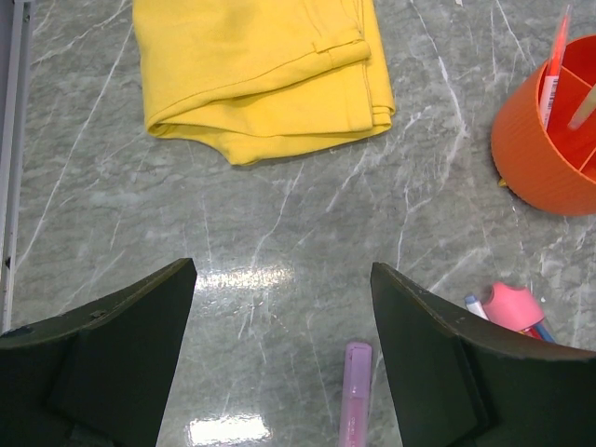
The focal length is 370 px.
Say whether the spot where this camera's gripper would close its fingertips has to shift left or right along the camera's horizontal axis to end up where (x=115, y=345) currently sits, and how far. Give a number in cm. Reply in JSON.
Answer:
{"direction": "left", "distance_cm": 3.7}

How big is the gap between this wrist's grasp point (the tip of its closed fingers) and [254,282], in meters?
0.210

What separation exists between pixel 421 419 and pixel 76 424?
7.9 centimetres

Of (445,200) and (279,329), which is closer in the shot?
(279,329)

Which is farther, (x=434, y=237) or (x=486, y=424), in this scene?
(x=434, y=237)

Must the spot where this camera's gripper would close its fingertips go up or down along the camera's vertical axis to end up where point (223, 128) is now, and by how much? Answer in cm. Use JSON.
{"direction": "up", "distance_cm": 11.4}

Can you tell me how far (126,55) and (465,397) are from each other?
0.464 meters

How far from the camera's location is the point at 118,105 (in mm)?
393

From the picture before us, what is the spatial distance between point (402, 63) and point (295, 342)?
1.070 feet

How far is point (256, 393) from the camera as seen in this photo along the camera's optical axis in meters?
0.331

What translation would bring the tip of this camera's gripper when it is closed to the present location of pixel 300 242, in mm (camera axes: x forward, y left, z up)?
(214, -9, 1)

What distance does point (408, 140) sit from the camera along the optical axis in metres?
0.392

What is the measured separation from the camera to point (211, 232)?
36.3 cm

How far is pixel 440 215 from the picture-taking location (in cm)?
37.3

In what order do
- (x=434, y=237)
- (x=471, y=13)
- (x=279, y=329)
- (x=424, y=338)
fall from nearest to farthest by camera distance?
(x=424, y=338)
(x=279, y=329)
(x=434, y=237)
(x=471, y=13)

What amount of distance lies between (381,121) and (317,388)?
270mm

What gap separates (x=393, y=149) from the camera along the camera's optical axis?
0.389 m

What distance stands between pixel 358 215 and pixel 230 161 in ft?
0.457

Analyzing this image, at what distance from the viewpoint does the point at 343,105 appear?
0.371m

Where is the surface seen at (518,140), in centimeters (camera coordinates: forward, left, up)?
(32.5, -19.9, 7.7)

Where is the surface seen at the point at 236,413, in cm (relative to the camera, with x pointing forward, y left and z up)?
(32.7, 5.5, -17.0)

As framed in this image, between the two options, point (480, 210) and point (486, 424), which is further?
point (480, 210)

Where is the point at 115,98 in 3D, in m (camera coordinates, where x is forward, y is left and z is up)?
(0.395, 0.198, 0.139)

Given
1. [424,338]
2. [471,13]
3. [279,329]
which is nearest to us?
[424,338]

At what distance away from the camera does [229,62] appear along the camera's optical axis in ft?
1.193

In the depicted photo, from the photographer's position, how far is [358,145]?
0.389 m

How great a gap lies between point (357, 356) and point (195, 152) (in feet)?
0.847
